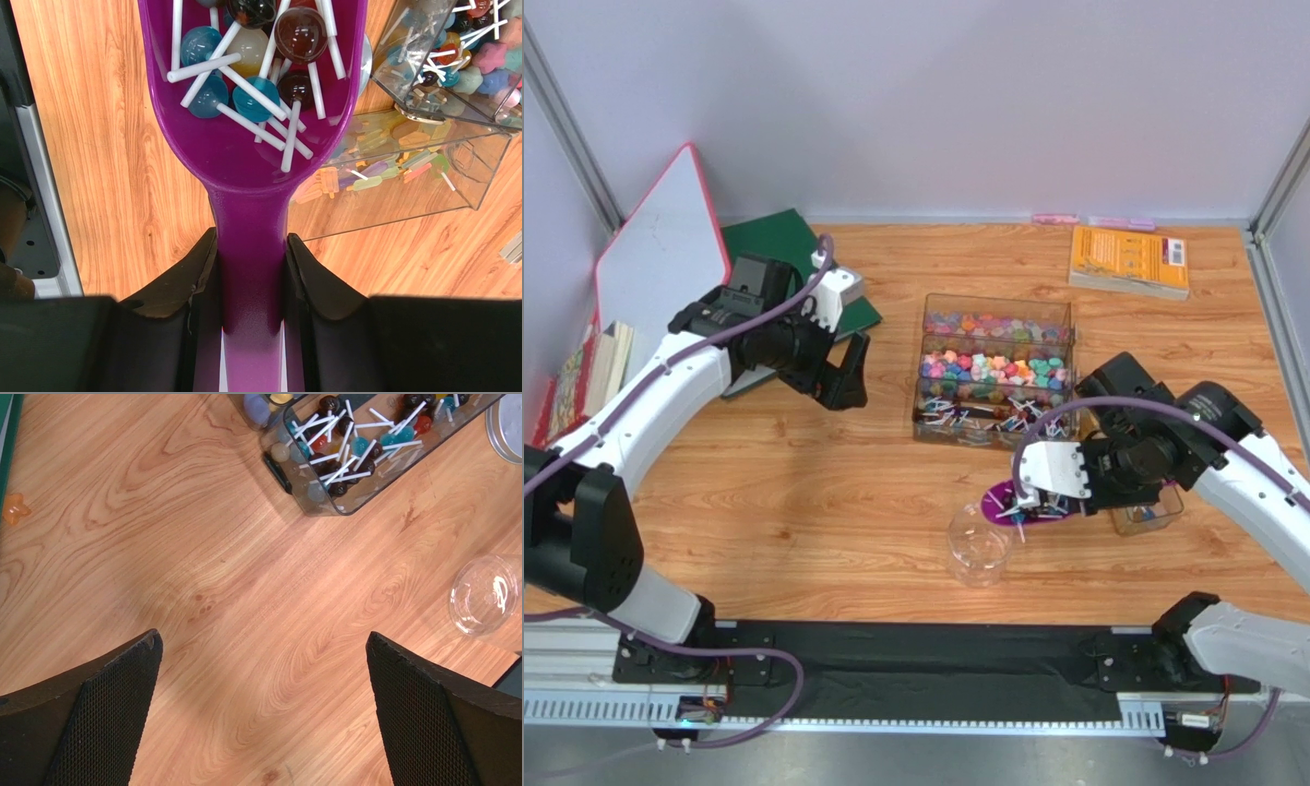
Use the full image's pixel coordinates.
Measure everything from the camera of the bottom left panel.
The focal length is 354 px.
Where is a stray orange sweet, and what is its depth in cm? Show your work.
Position in the image: (14, 508)
Opposite edges: (6, 494), (19, 518)
Apparent size = √((19 - 6)² + (518 - 494)²) = 27 px
Real size ≈ 1.7 cm
Depth = focal length · real size / apparent size = 354 · 1.7 / 27 = 22.3 cm
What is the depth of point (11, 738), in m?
0.06
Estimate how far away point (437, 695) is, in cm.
8.7
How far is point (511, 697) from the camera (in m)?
0.08
